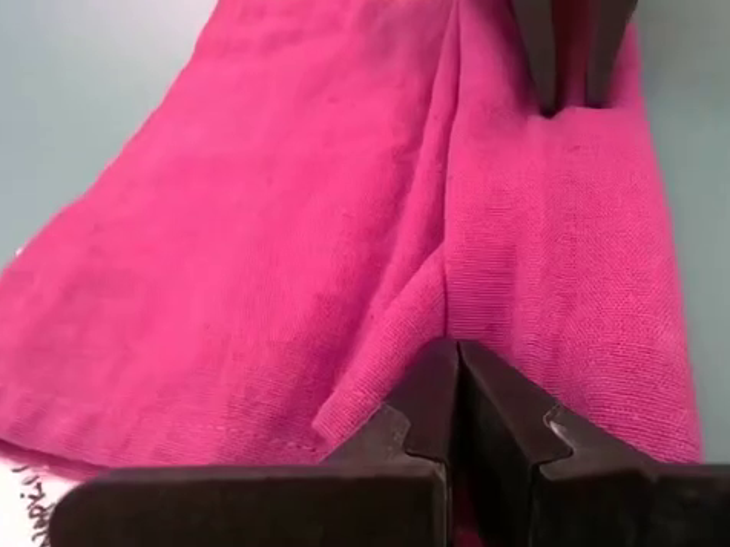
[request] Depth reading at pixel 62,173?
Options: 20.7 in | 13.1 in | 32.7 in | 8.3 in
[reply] 8.3 in
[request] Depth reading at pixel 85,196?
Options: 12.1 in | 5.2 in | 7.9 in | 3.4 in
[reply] 7.9 in
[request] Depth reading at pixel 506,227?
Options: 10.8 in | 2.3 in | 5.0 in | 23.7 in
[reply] 5.0 in
